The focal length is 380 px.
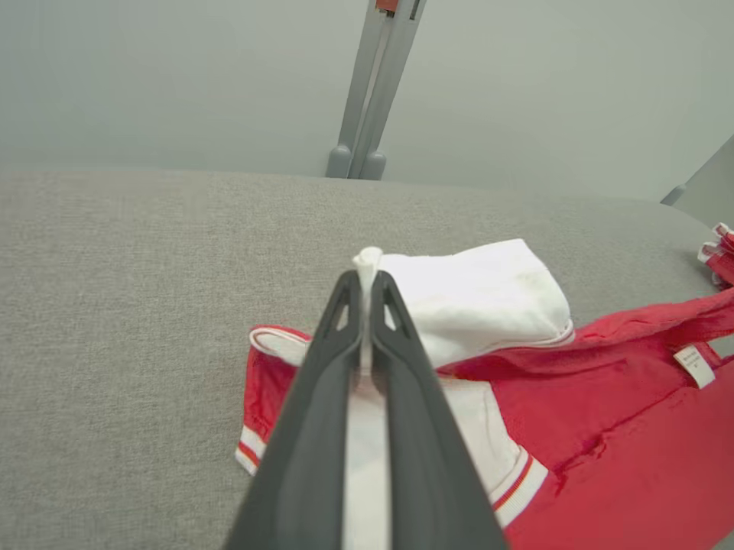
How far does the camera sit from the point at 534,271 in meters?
0.164

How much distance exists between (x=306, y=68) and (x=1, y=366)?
0.532m

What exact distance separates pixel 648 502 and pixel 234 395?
0.266 metres

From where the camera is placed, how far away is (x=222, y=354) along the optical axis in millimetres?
228

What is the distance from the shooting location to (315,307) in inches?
10.55

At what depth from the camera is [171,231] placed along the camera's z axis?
28.3 cm

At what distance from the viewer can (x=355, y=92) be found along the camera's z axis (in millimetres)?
608

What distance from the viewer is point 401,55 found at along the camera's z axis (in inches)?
22.62

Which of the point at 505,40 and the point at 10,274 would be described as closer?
the point at 10,274

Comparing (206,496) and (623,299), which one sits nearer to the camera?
(206,496)

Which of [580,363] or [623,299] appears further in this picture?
[623,299]

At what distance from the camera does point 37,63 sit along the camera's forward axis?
17.93 inches

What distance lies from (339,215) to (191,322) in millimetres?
168

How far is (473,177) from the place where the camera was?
815 millimetres

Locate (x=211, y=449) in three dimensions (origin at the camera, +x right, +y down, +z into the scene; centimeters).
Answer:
(-8.2, 9.2, 19.4)

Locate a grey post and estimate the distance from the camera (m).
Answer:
(372, 83), 0.604 m

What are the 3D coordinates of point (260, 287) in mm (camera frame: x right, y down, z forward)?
(-77, 9, 267)

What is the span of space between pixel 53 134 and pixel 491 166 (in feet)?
2.611
